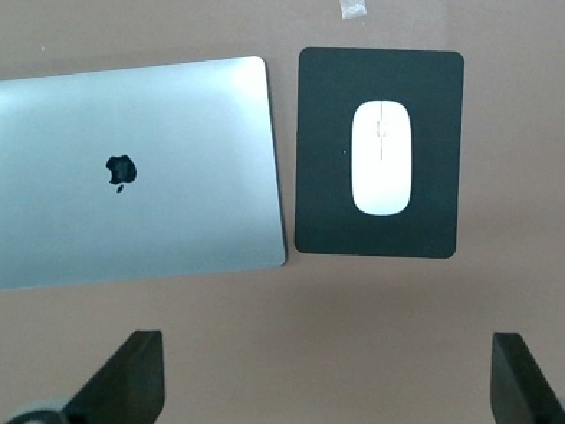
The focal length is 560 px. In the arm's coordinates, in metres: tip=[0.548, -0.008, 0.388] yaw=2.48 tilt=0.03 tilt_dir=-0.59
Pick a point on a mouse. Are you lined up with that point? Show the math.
Mouse: at (380, 143)
Where the gripper would land: (367, 162)
Gap right in the image ≈ 0.013 m
Gap up in the image ≈ 0.019 m
Image right, in the arm's axes = (cos(yaw), sin(yaw)) = (cos(2.48), sin(2.48)) = (-0.789, 0.614)
Image up, in the arm's axes = (-sin(yaw), cos(yaw)) = (-0.614, -0.789)
Move = gap right × image right + gap up × image up = 0.013 × (-0.789, 0.614) + 0.019 × (-0.614, -0.789) = (-0.022, -0.007) m
Target = tip + move = (0.548, -0.008) + (-0.022, -0.007) = (0.526, -0.015) m
Distance to move = √((-0.022)² + (-0.007)²) = 0.023 m
Lined up (within 0.02 m)? 0.023 ≥ 0.02, so no
